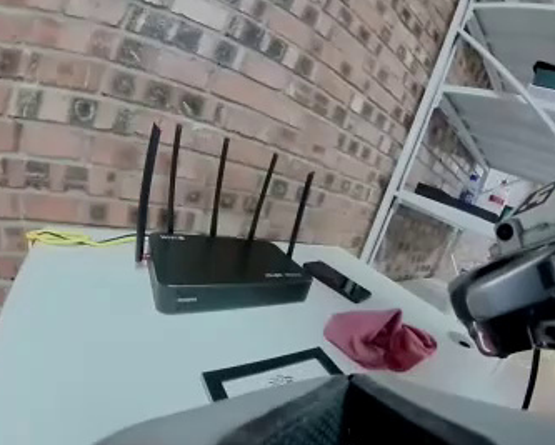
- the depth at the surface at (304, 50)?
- Maybe 571 millimeters.
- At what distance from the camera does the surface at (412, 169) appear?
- That's 943 millimeters.
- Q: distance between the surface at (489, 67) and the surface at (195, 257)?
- Close to 1582 millimeters.
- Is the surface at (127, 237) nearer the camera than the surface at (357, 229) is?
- yes
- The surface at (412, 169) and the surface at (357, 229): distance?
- About 366 millimeters apart.
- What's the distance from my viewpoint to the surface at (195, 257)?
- About 398 millimeters.
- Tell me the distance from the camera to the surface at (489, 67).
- Around 931 millimeters.
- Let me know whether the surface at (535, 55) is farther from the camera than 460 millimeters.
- yes
